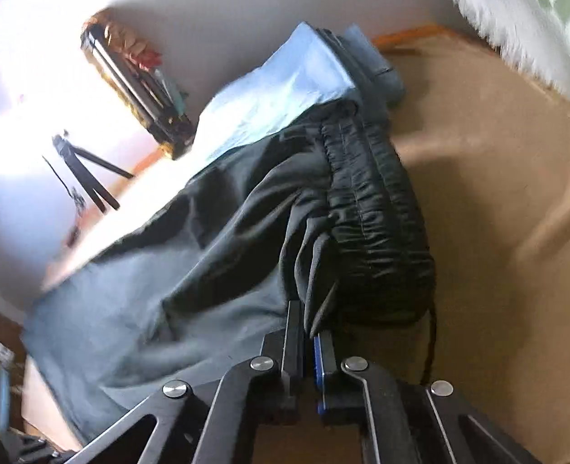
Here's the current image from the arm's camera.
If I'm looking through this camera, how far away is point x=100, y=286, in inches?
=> It's about 13.4 in away.
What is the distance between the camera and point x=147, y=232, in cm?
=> That's 29.9 cm.
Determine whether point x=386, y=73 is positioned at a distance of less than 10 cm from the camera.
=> No.
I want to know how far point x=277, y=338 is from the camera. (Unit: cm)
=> Around 10.0 cm.
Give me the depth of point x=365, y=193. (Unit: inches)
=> 6.0 in.
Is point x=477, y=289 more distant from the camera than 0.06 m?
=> Yes.
